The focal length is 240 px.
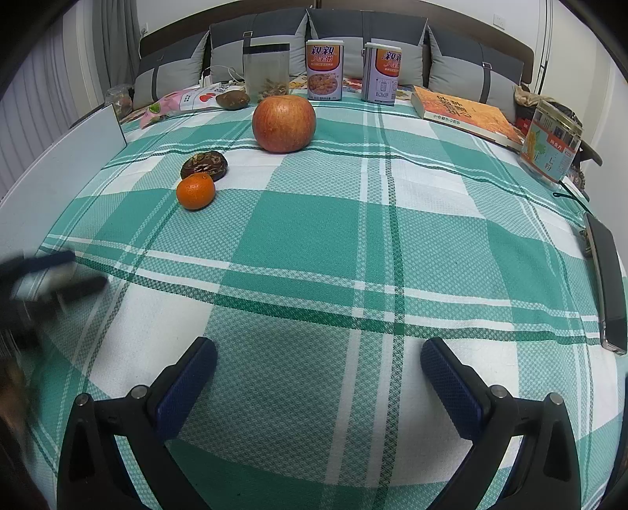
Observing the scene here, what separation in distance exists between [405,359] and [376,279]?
0.156 ft

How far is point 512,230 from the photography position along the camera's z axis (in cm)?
15.9

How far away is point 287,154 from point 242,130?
109 mm

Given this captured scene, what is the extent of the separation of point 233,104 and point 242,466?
0.459 m

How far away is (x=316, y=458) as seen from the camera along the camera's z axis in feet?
0.262

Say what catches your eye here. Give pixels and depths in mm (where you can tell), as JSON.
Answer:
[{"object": "mandarin", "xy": [196, 191], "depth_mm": 158}, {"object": "tin", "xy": [552, 142]}]

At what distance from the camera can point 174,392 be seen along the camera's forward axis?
66 mm

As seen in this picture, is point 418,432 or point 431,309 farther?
point 431,309

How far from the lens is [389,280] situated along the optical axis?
13.3 cm

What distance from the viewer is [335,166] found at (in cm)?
20.4

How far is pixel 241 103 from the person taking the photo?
32.4 centimetres

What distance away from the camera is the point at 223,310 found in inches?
4.79

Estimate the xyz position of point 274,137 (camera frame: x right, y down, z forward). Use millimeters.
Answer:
(-40, -124, 201)

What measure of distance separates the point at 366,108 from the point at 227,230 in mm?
323

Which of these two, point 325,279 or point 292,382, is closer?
point 292,382

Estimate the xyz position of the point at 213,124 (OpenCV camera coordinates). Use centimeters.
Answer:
(-15.8, -22.1, 29.6)

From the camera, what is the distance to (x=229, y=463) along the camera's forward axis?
0.076 m

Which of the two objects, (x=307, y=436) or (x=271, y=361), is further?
(x=271, y=361)
